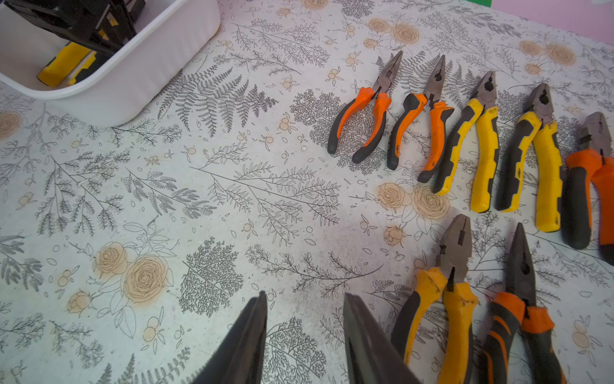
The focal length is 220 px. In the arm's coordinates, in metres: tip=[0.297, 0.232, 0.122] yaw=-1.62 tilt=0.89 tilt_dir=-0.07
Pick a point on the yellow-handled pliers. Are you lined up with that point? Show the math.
Yellow-handled pliers: at (442, 280)
Where the gripper would land if lowered vertically: (299, 302)
Offset right in the picture: about 0.120 m
Offset up in the picture: about 0.017 m
Picture right, in the arm's axes = (cos(yaw), sin(yaw)) = (cos(-1.62), sin(-1.62)) = (-0.049, -0.999)
Picture up, in the arm's axes = (-sin(yaw), cos(yaw)) = (0.999, -0.049)
Move = offset right * picture right + offset up * picture up = 0.120 * (-0.049, -0.999) + 0.017 * (0.999, -0.049) = (0.011, -0.121) m
New position = tip + move = (0.297, 0.232) + (0.011, -0.121) = (0.308, 0.111) m
Length of the move = sqrt(0.011^2 + (-0.121)^2) = 0.121 m
Lined up (within 0.02 m)? 0.121 >= 0.02, so no
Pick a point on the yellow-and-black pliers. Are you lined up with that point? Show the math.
Yellow-and-black pliers: at (480, 112)
Where the gripper would land if lowered vertically: (299, 302)
Offset right in the picture: about 0.204 m
Offset up in the picture: about 0.184 m
Picture right, in the arm's axes = (cos(yaw), sin(yaw)) = (cos(-1.62), sin(-1.62)) = (-0.049, -0.999)
Picture up, in the arm's axes = (-sin(yaw), cos(yaw)) = (0.999, -0.049)
Move = offset right * picture right + offset up * picture up = 0.204 * (-0.049, -0.999) + 0.184 * (0.999, -0.049) = (0.174, -0.213) m
New position = tip + move = (0.297, 0.232) + (0.174, -0.213) = (0.471, 0.019) m
Length of the move = sqrt(0.174^2 + (-0.213)^2) = 0.275 m
Lined up (within 0.02 m)? 0.275 >= 0.02, so no
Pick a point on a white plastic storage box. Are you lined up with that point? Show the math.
White plastic storage box: at (176, 26)
Where the gripper would land if lowered vertically: (299, 302)
Offset right in the picture: about -0.147 m
Offset up in the picture: about 0.266 m
Picture right, in the arm's axes = (cos(yaw), sin(yaw)) = (cos(-1.62), sin(-1.62)) = (-0.049, -0.999)
Picture up, in the arm's axes = (-sin(yaw), cos(yaw)) = (0.999, -0.049)
Move = offset right * picture right + offset up * picture up = -0.147 * (-0.049, -0.999) + 0.266 * (0.999, -0.049) = (0.273, 0.134) m
New position = tip + move = (0.297, 0.232) + (0.273, 0.134) = (0.570, 0.366) m
Length of the move = sqrt(0.273^2 + 0.134^2) = 0.304 m
Lined up (within 0.02 m)? 0.304 >= 0.02, so no
